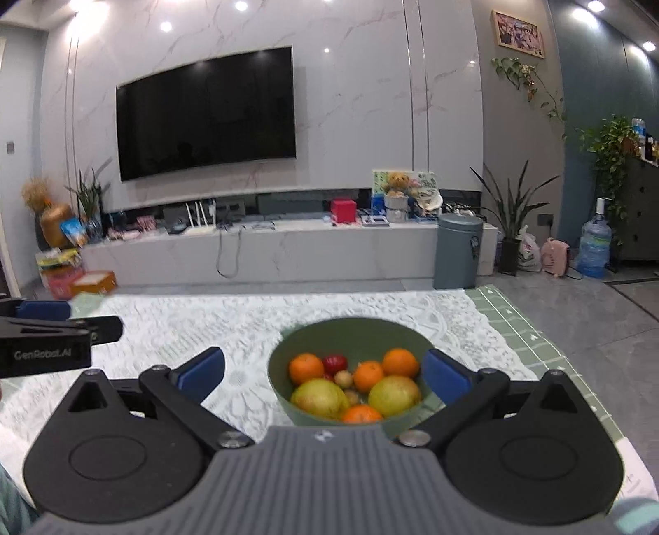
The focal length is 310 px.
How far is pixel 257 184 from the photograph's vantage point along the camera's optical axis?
182.7 cm

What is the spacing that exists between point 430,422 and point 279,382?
303mm

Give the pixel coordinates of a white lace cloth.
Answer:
(206, 329)

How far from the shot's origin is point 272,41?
147.0 centimetres

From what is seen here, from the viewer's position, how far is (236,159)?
66.02 inches

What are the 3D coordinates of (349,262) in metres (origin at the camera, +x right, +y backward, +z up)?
(0.138, -1.738, 0.081)

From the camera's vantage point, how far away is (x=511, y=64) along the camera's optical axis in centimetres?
146.3

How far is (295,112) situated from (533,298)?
1.759 meters

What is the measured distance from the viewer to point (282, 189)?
6.051ft

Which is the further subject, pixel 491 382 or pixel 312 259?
pixel 312 259

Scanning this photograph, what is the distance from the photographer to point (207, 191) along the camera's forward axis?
1835 mm

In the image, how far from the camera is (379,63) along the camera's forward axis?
5.025 feet

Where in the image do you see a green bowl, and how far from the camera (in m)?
(354, 329), 0.427 m

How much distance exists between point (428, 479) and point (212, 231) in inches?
72.36

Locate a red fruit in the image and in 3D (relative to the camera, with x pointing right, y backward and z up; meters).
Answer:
[335, 363], at (0.013, -0.408, -0.117)

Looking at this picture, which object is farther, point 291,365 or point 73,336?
point 291,365

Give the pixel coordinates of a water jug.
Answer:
(593, 247)

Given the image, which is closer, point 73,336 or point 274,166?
point 73,336

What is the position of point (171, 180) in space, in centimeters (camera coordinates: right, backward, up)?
(-101.5, -179.2, 64.3)

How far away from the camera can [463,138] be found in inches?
66.71

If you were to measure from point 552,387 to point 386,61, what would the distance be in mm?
2012

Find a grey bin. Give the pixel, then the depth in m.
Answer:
(457,251), 1.461 m

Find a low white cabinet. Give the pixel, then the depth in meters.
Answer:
(268, 255), 1.723 meters
